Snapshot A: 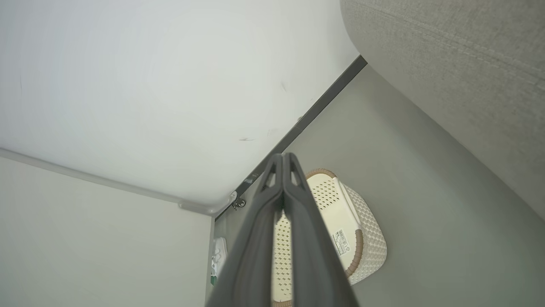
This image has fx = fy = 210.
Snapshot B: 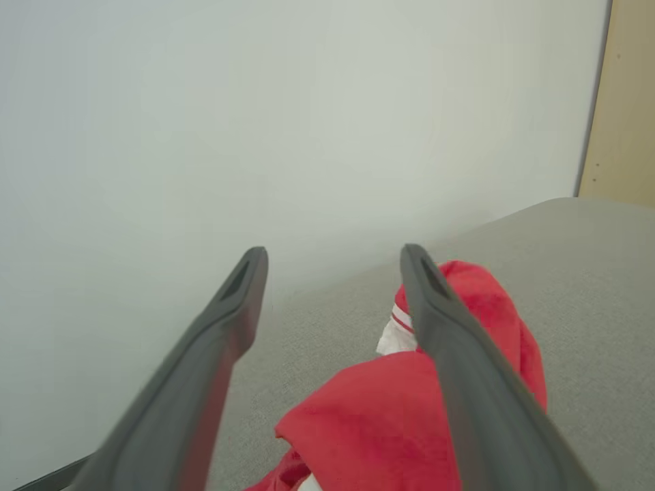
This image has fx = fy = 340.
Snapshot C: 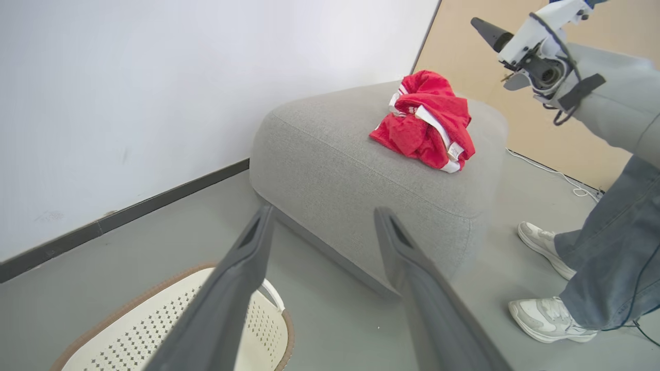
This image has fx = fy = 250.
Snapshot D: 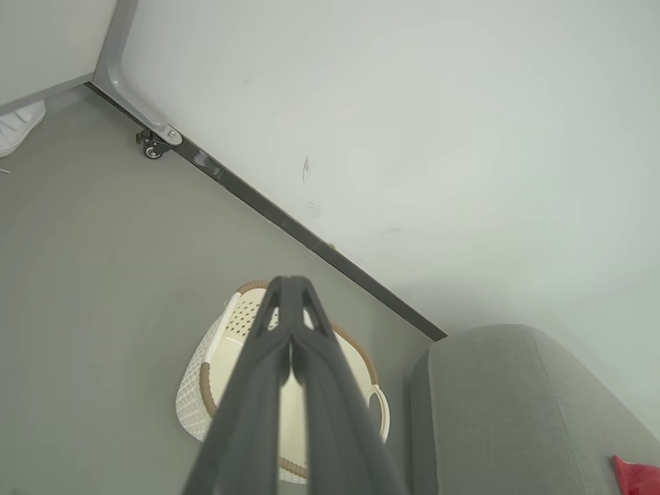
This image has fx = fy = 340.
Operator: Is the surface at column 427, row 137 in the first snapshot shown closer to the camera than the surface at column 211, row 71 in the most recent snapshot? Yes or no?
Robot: yes
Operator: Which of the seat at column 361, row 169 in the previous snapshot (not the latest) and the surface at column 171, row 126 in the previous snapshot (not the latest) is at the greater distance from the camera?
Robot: surface at column 171, row 126 in the previous snapshot (not the latest)
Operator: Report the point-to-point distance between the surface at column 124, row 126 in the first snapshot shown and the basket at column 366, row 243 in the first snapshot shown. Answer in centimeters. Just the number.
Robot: 76.9
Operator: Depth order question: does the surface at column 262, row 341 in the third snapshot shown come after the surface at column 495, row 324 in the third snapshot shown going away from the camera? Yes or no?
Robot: no
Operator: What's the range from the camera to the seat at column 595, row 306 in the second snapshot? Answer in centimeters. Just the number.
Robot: 37.3
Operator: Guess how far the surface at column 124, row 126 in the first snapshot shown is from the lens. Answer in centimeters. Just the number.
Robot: 68.5
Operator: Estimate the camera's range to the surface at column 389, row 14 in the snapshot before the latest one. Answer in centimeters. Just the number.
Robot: 118.7
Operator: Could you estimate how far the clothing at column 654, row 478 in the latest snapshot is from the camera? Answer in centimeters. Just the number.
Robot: 47.5
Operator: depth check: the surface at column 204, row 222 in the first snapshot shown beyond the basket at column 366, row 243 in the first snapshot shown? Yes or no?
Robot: yes
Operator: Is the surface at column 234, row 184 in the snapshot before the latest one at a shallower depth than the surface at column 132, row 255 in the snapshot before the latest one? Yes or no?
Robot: no
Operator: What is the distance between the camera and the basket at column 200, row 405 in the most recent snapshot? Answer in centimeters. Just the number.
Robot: 38.9
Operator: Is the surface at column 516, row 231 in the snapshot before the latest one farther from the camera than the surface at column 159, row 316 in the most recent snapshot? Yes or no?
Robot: yes
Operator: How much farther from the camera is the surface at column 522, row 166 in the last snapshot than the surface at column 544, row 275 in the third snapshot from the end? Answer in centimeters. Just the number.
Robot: 26.8
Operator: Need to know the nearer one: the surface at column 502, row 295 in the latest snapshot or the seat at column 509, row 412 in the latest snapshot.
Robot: seat at column 509, row 412 in the latest snapshot
